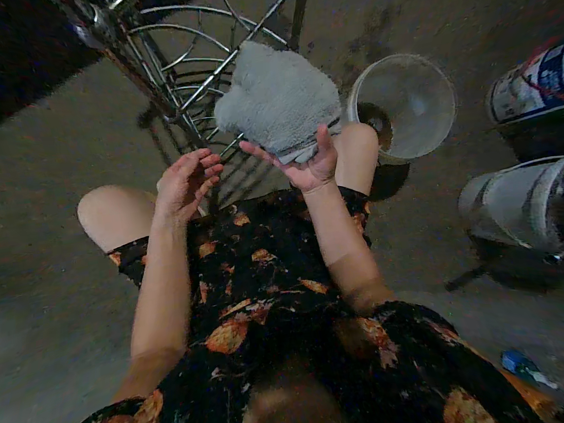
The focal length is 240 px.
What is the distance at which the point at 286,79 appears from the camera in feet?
1.026

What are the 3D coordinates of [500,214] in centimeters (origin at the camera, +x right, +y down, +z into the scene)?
(43.4, 0.6, 48.4)

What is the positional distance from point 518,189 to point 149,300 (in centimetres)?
65.6

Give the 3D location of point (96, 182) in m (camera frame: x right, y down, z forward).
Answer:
(-0.369, -0.058, 0.485)

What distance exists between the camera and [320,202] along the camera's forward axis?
1.373ft

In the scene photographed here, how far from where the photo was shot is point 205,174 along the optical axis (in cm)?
47.7

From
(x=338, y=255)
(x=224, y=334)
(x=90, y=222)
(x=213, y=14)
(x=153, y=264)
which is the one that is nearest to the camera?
(x=224, y=334)

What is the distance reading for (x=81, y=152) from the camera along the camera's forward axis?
18.18 inches

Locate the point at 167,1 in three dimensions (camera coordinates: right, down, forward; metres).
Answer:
(-0.289, -0.532, 0.616)

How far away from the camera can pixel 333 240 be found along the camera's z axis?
1.388 feet

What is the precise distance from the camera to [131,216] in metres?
0.536

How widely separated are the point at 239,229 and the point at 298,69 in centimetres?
42.3

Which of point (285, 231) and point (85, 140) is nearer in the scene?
point (85, 140)

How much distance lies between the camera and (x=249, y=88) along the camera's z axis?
0.320 metres

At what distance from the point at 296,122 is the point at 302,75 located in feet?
0.190

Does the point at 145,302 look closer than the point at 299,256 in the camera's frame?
Yes

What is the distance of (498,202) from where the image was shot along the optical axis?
0.491 meters

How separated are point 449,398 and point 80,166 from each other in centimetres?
62.4

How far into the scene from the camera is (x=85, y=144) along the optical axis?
0.465 meters

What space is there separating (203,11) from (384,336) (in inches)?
33.11

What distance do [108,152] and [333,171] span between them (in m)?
0.456

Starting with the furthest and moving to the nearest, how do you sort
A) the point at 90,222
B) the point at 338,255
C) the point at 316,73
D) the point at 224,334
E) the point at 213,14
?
the point at 213,14 → the point at 90,222 → the point at 338,255 → the point at 316,73 → the point at 224,334

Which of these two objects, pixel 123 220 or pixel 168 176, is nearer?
pixel 168 176
